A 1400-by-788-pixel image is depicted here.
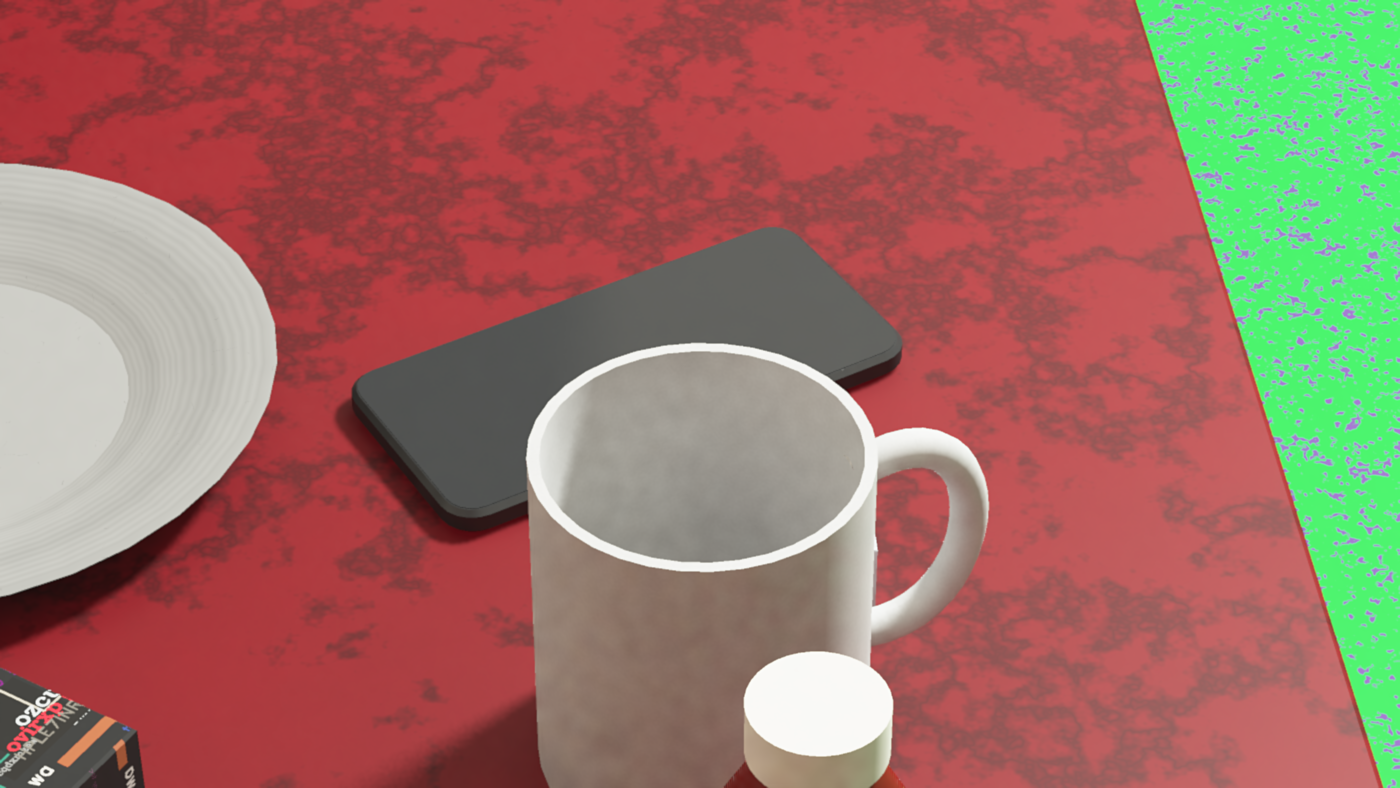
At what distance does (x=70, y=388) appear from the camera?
1083 mm

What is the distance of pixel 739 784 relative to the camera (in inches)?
30.25

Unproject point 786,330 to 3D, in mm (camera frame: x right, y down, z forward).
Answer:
(25, -19, 1097)

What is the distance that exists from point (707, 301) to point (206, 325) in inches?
5.81

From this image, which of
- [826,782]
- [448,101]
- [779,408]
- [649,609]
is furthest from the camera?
[448,101]

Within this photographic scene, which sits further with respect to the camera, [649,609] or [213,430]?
[213,430]

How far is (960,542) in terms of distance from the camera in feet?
3.17

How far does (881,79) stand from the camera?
3.972 ft

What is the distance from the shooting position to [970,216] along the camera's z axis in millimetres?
1153

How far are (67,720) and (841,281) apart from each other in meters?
0.34

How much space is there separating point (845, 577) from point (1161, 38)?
1.72 m

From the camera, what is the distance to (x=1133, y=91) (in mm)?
1205

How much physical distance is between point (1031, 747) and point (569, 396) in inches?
6.17

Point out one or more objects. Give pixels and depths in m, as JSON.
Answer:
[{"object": "mug", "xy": [709, 496], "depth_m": 0.976}]

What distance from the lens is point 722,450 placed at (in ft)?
3.17

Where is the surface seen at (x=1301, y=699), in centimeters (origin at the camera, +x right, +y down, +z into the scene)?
(15.9, 8.1, 98.9)

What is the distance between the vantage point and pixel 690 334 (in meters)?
1.09

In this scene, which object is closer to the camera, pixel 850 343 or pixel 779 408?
pixel 779 408
